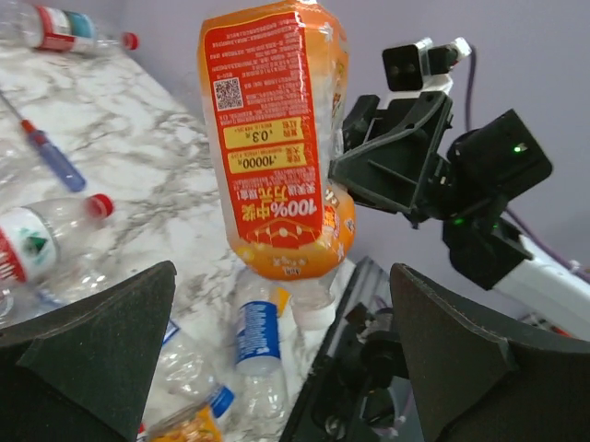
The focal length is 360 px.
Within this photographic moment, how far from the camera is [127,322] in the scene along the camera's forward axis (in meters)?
0.108

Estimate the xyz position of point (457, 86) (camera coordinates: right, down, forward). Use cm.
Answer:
(26.6, -23.2, 59.6)

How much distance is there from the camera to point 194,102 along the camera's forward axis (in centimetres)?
74.7

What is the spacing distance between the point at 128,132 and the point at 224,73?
1.711 feet

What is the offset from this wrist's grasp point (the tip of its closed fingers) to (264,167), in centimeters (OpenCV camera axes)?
(-0.9, -4.7, 2.3)

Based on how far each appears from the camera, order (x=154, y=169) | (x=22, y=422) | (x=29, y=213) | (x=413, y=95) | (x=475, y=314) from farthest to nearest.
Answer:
(x=154, y=169)
(x=29, y=213)
(x=413, y=95)
(x=475, y=314)
(x=22, y=422)

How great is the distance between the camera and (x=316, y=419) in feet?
1.556

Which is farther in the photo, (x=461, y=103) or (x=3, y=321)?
(x=461, y=103)

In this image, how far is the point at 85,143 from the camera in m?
0.540

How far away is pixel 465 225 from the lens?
0.353m

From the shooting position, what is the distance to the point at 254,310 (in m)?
0.467

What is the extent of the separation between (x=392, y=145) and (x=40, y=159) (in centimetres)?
46.2

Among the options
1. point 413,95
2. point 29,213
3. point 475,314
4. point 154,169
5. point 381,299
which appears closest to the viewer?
point 475,314

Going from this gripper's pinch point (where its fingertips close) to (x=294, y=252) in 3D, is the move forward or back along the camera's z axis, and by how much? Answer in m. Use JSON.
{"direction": "forward", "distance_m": 0.035}

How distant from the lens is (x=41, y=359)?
0.072 m

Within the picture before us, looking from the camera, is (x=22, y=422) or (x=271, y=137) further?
(x=271, y=137)

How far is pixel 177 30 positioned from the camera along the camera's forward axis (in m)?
0.738

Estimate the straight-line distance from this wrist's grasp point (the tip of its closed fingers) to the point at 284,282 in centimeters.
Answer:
5.9

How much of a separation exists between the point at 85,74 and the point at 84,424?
2.340 ft

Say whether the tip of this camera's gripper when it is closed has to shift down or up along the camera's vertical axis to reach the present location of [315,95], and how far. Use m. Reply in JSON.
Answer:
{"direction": "up", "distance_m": 0.078}

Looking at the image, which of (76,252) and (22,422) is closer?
(22,422)

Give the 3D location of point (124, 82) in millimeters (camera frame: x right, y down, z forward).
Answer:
(-334, -276, 690)

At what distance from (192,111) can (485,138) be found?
0.607 metres

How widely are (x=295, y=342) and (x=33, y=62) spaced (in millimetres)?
613

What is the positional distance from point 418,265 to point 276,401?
1.448ft

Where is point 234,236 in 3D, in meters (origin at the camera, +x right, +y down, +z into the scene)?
(-0.033, 0.006, 0.190)

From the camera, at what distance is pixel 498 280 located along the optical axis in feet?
1.210
